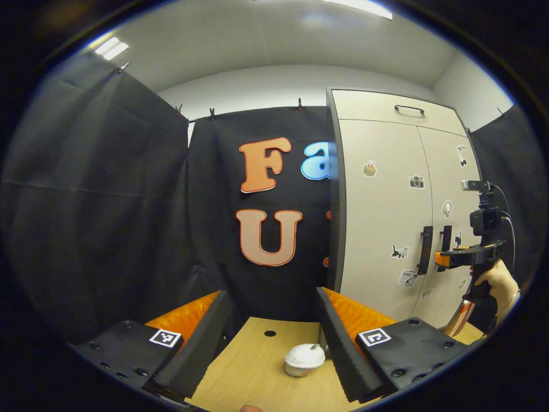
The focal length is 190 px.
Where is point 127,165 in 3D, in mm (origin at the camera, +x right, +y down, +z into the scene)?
(-609, -195, 565)

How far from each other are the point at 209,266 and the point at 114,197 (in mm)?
725

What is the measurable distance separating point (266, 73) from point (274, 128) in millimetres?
1423

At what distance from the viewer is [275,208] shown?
39.47 inches

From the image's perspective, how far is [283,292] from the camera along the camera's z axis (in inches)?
38.18

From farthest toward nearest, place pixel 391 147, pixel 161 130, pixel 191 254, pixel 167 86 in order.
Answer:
pixel 167 86 > pixel 191 254 > pixel 161 130 > pixel 391 147

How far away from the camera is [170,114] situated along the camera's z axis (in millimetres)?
849

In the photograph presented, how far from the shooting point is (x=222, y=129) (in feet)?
3.714

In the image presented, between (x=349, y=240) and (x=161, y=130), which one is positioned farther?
(x=161, y=130)

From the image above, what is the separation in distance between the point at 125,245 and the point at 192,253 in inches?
19.26

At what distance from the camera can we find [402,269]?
403mm

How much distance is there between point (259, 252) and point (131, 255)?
0.679m

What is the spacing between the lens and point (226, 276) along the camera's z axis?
1057 millimetres

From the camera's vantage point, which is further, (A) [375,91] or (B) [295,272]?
(B) [295,272]

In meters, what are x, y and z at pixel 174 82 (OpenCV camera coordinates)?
(-1.595, -2.294, 1.980)

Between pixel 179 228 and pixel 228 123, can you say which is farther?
pixel 228 123

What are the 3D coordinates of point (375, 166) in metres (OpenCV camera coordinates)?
(0.285, -0.126, 0.449)

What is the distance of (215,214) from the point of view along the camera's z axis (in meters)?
1.065

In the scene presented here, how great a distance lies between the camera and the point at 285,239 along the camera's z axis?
97.5cm

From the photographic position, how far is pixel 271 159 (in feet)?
3.385

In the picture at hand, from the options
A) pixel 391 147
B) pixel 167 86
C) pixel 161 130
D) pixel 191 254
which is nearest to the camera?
pixel 391 147

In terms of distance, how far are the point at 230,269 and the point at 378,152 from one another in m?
1.045

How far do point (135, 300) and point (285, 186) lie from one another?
0.995m
